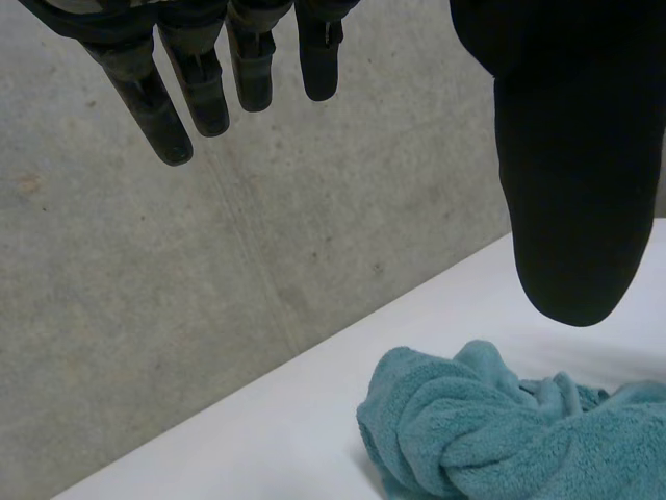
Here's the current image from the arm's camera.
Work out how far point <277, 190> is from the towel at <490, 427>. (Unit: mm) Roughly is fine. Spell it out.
five hundred seventeen millimetres

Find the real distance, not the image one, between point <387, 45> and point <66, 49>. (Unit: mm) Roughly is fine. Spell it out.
five hundred thirty-one millimetres

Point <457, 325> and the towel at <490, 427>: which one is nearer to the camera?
the towel at <490, 427>

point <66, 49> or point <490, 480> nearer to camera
point <490, 480>

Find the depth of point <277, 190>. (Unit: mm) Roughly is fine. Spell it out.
six hundred ninety-six millimetres

